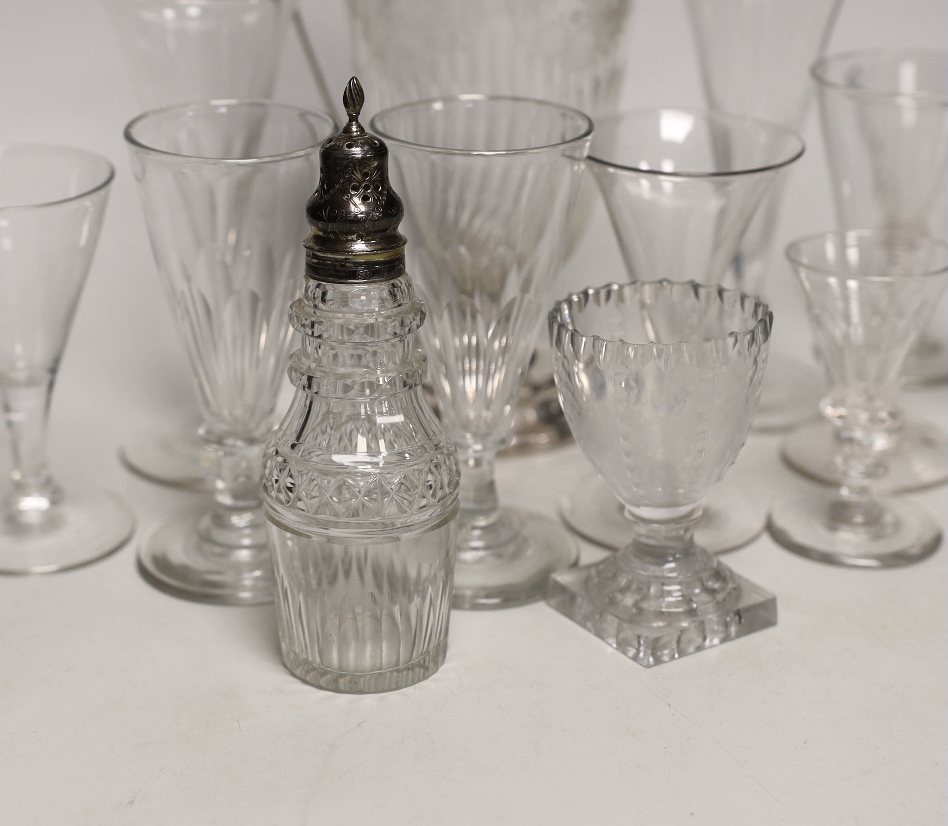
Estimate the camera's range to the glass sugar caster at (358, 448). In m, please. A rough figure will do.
0.57 meters.
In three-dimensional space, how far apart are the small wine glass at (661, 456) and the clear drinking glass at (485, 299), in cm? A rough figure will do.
7 centimeters.
